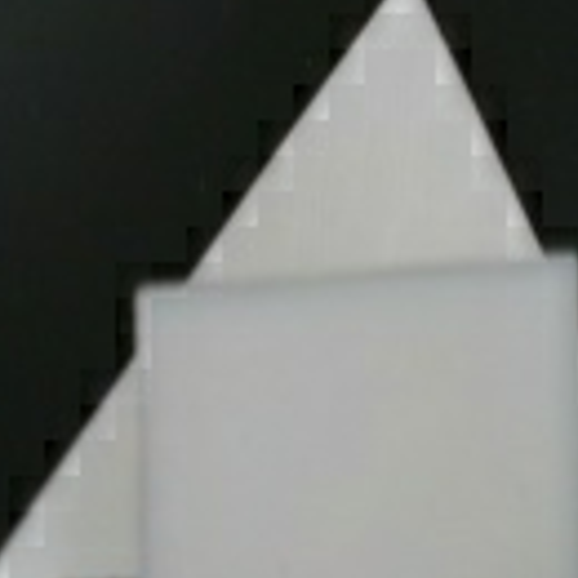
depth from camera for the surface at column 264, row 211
~4.7 inches
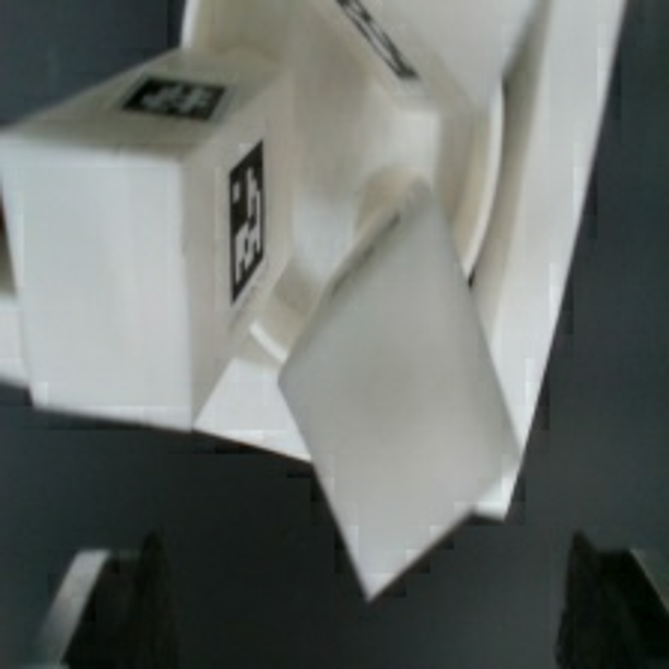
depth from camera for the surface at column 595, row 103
~5.6 inches
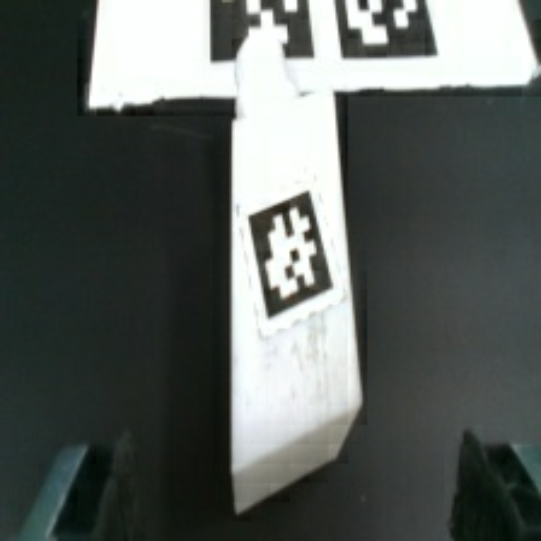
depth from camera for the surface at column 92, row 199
~5.9 inches
